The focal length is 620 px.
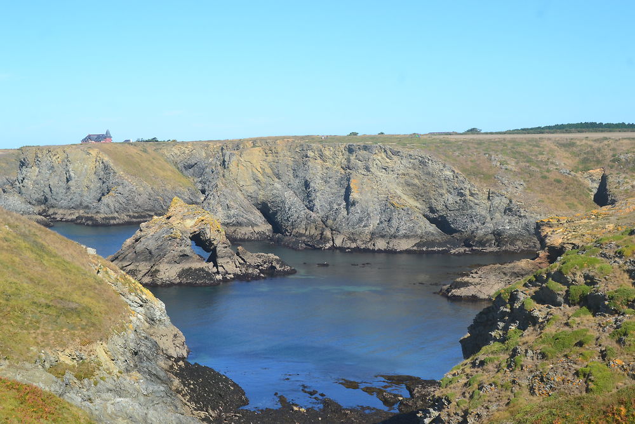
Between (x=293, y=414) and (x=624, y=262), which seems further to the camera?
(x=293, y=414)

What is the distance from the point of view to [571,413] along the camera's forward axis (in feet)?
85.2

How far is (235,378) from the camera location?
5584 centimetres

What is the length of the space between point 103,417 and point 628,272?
3185 cm

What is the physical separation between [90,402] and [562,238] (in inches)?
1627

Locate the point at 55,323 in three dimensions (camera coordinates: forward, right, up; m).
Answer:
(42.25, -17.98, -7.67)

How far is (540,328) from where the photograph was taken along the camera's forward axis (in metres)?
35.0

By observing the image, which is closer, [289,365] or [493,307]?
[493,307]

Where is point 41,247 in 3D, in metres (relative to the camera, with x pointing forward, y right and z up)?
(52.16, -23.38, -3.01)

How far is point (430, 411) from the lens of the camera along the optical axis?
3362cm

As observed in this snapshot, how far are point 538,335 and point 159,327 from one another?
33.3m

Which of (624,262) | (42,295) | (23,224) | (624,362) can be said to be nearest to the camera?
(624,362)

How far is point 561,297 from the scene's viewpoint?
118ft

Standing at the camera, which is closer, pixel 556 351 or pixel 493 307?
pixel 556 351

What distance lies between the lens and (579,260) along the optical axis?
1471 inches

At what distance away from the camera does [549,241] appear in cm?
5756

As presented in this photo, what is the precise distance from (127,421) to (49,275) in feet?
52.2

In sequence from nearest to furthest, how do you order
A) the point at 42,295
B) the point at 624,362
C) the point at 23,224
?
the point at 624,362
the point at 42,295
the point at 23,224

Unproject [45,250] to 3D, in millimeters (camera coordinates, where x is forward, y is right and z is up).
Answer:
(52000, -22991, -3273)

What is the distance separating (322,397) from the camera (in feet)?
170

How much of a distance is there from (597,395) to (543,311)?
9057 millimetres

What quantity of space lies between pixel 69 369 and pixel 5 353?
3908mm

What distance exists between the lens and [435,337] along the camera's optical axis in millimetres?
68125
